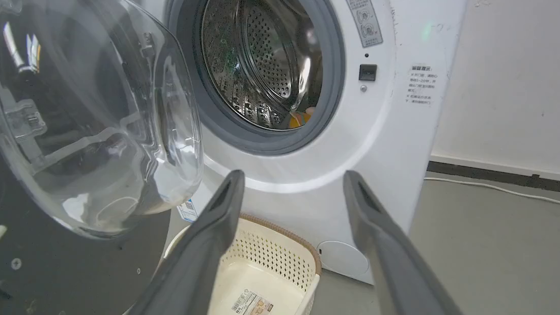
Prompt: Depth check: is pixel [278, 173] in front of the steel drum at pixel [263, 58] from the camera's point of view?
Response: yes

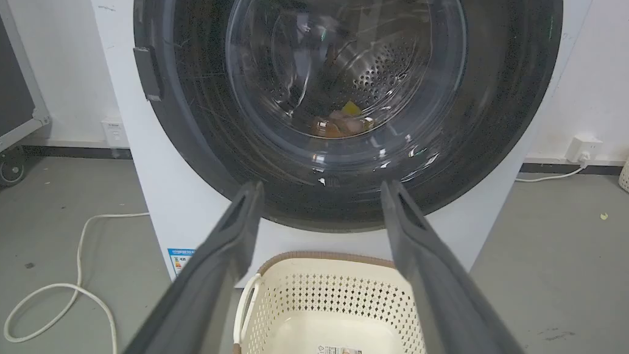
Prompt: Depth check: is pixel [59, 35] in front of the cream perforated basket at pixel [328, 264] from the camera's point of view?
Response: no

